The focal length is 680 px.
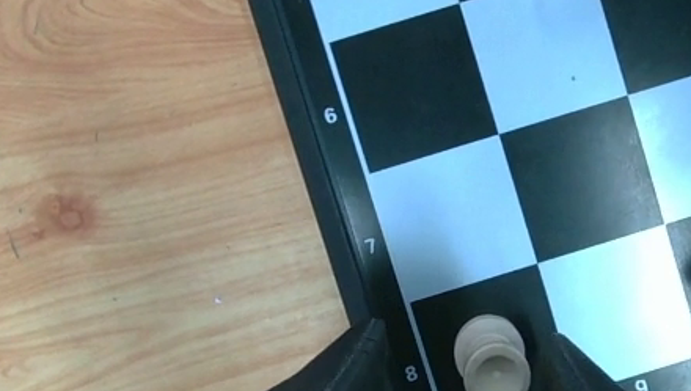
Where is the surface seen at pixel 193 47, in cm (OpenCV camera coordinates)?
(-3.7, -3.7, 18.4)

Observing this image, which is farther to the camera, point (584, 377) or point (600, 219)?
point (600, 219)

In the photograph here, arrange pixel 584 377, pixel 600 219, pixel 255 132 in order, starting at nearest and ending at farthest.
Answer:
1. pixel 584 377
2. pixel 600 219
3. pixel 255 132

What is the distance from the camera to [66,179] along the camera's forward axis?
188 mm

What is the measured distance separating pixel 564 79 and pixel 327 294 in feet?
0.261

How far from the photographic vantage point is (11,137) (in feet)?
0.624

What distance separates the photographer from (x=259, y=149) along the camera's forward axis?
0.181 meters

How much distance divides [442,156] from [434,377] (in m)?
0.052

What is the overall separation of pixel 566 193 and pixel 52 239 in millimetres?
130

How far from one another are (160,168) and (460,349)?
9.0 centimetres

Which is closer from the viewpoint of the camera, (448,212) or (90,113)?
(448,212)

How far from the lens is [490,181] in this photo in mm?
156

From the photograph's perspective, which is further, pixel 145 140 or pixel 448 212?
pixel 145 140

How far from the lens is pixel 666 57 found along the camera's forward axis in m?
0.151

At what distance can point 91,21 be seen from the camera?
188mm

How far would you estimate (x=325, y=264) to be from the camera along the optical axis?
17.7 cm

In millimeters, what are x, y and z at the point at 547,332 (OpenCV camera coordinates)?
(47, 32, 153)

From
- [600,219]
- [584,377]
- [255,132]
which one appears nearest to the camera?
[584,377]

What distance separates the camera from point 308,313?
17.8 centimetres

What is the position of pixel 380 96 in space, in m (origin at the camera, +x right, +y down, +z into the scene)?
(0.009, -0.023, 0.161)

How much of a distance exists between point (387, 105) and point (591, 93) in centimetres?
4.7

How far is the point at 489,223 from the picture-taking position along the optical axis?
156 mm

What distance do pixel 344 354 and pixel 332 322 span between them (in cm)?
5.4
